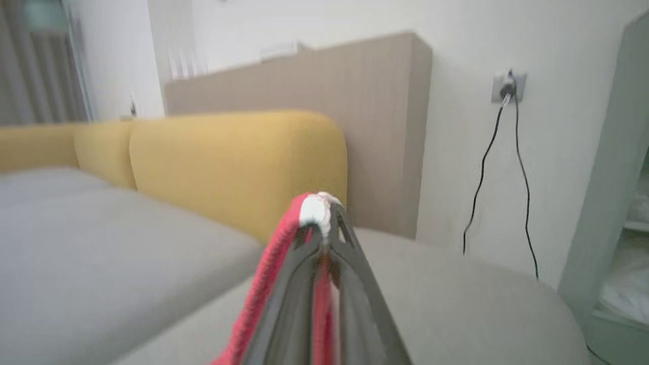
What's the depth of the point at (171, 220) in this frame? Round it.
approximately 30 inches
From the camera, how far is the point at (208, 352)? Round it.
approximately 12 inches
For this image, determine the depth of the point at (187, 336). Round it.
approximately 13 inches
